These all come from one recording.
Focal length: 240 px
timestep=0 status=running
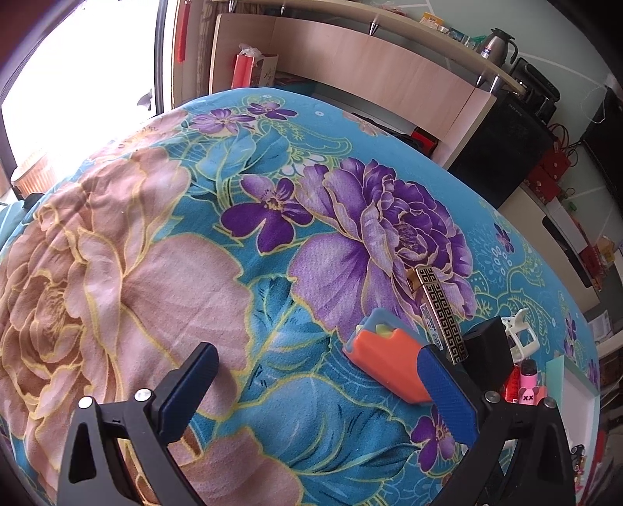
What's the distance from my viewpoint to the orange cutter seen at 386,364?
approximately 11.8cm
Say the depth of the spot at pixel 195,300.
approximately 12.5cm
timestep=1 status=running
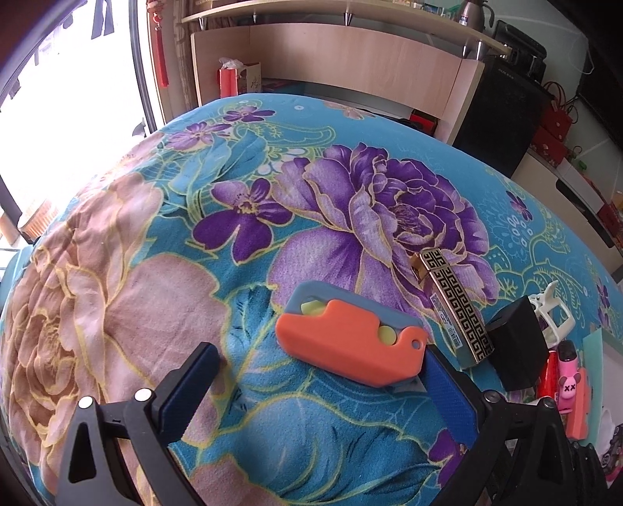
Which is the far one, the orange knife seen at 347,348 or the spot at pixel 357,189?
the spot at pixel 357,189
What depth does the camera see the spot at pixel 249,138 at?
approximately 21.4cm
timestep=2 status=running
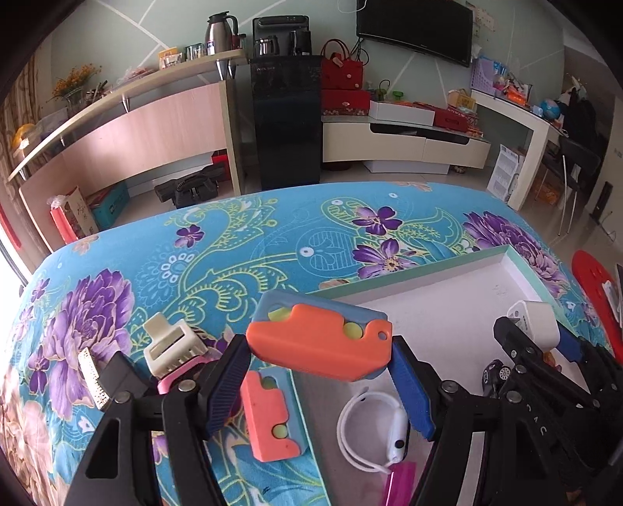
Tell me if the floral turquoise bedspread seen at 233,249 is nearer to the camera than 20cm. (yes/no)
no
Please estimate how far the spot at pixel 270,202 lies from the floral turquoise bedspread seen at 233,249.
approximately 10.0cm
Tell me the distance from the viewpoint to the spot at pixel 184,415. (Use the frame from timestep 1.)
approximately 7.0cm
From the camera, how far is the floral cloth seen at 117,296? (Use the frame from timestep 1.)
approximately 11.2cm
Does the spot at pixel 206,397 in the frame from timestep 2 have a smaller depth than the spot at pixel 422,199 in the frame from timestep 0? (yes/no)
yes
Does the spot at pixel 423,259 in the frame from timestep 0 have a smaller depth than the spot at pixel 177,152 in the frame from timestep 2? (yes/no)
yes
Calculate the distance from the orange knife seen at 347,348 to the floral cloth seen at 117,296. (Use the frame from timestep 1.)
approximately 14.1cm
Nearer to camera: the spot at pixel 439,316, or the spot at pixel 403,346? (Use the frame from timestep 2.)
the spot at pixel 403,346
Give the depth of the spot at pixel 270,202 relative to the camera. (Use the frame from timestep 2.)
approximately 32.4cm
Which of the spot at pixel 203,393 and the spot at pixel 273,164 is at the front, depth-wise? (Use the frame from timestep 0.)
the spot at pixel 203,393
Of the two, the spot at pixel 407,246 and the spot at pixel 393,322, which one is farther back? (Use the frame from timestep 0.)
the spot at pixel 407,246
